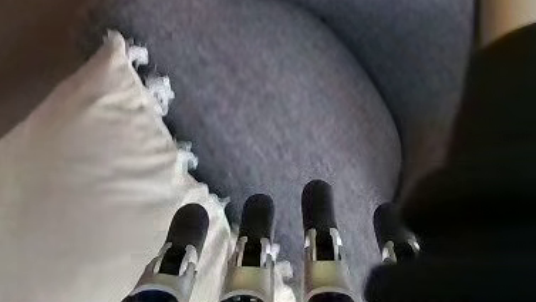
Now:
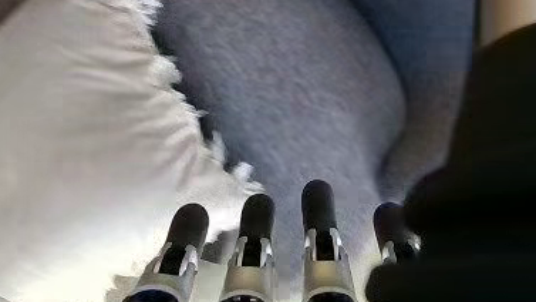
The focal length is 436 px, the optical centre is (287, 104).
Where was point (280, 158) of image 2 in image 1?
hidden
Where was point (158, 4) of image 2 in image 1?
[171, 95]
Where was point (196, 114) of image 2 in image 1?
[221, 203]
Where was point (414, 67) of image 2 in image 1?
[404, 99]
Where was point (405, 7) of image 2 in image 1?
[391, 40]
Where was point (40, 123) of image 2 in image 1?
[72, 247]
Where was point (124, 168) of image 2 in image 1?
hidden
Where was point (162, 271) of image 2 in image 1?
on the gripper
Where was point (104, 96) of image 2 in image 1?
[136, 210]
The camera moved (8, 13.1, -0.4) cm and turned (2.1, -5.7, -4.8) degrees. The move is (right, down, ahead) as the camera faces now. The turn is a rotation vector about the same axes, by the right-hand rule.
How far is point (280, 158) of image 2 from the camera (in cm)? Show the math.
Same point in image 1: hidden, so can't triangulate
Depth by eye ≈ 54.4 cm
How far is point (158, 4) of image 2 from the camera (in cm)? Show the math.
Same point in image 1: (171, 95)
Lens distortion: small
Corrected for the turn = (171, 95) rotated by (-2.1, 5.7, 4.8) degrees = (217, 103)
Disparity in y = 103 - 4 = 99 px
Pixels from centre = 103 - 104 = -1 px
Depth = (focal length * move down - pixels from centre * move ahead) / disparity = (436 * 13.1 - (-1) * (-0.4)) / 99 = (5711.6 - 0.4) / 99 = 5711.2 / 99 = 57.7 cm
